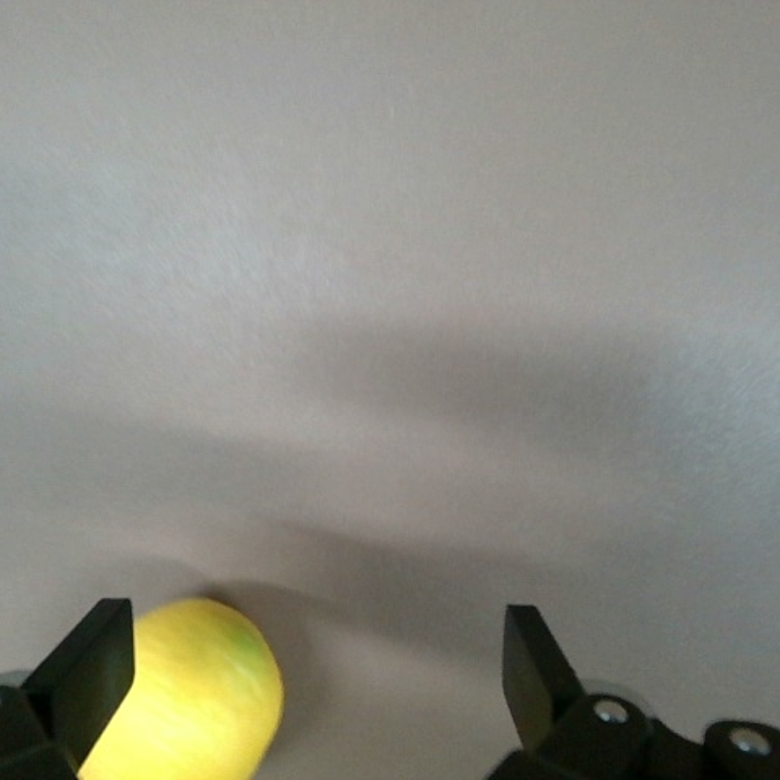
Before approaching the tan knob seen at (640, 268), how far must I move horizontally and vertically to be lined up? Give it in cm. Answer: not in this picture
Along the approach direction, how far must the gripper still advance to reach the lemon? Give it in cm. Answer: about 1.0 cm
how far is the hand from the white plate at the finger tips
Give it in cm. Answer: not in this picture
